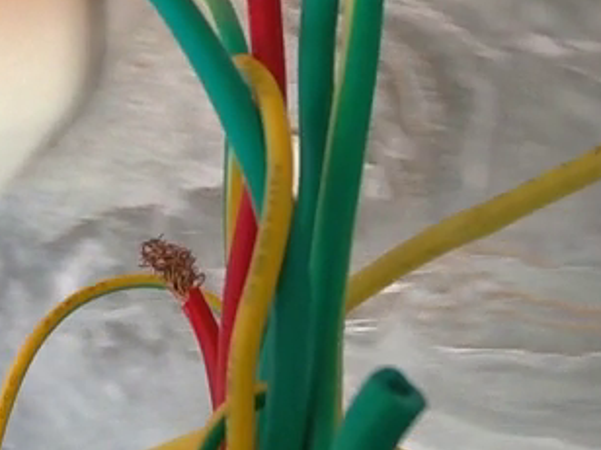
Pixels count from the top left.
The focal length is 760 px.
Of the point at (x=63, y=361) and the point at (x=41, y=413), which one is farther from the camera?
Of the two, the point at (x=41, y=413) and the point at (x=63, y=361), the farther is the point at (x=41, y=413).
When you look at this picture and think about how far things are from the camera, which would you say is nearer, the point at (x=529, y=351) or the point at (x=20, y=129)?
Looking at the point at (x=529, y=351) and the point at (x=20, y=129), what sits nearer the lens is the point at (x=529, y=351).
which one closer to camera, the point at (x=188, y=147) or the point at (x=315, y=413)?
The point at (x=188, y=147) and the point at (x=315, y=413) differ in depth, and the closer of them is the point at (x=315, y=413).
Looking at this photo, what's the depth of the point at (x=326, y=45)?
In this image, the depth of the point at (x=326, y=45) is roughly 6.8 cm.
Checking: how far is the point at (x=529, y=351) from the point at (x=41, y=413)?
The point at (x=529, y=351) and the point at (x=41, y=413) are 41.5 cm apart.
